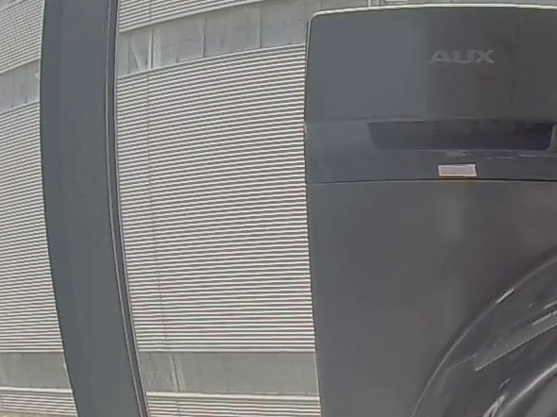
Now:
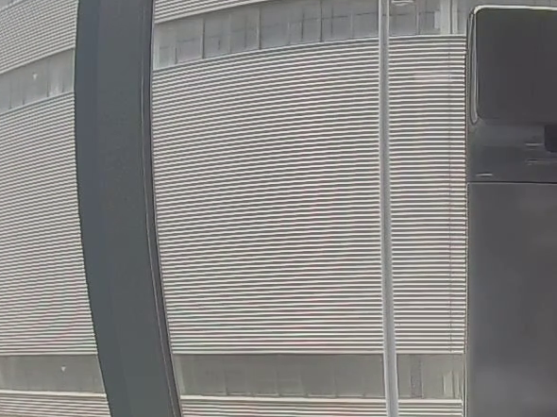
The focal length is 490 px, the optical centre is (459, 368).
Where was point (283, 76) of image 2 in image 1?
[239, 79]
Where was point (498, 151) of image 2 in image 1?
[332, 149]
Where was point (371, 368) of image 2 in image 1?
hidden
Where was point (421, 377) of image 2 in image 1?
hidden
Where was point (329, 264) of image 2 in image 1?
[282, 263]
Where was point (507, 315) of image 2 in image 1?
[353, 312]
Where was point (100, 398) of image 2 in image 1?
[72, 392]
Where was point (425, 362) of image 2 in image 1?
hidden
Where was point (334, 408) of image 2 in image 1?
[290, 404]
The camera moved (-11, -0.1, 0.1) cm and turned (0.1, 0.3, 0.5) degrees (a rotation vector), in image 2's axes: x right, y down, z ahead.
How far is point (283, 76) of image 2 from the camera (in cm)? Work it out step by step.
In image 1: (239, 79)
Lens distortion: too large to triangulate
Depth ≈ 87.5 cm
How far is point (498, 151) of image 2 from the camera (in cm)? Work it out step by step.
In image 1: (332, 149)
Lens distortion: too large to triangulate
Depth ≈ 30.4 cm
